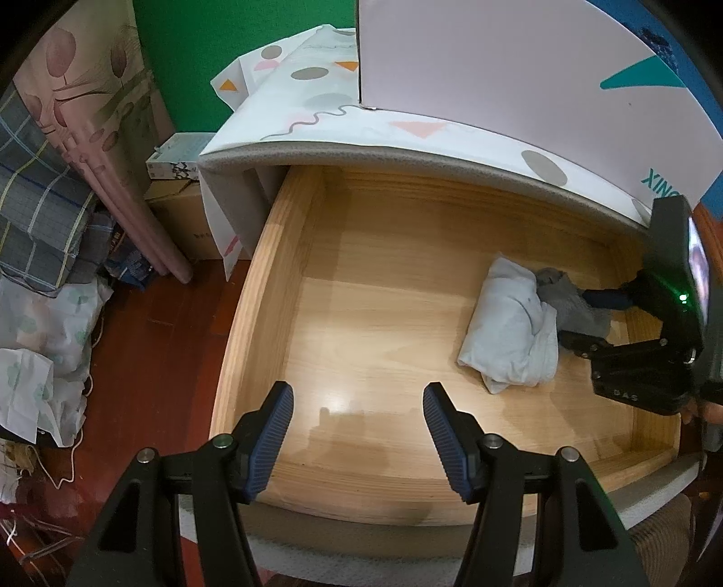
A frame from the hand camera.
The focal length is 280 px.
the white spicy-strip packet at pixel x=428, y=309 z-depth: not in this picture
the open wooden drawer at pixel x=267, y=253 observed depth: 17.6 cm
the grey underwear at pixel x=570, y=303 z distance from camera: 20.0 cm
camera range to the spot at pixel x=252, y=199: 18.2 cm
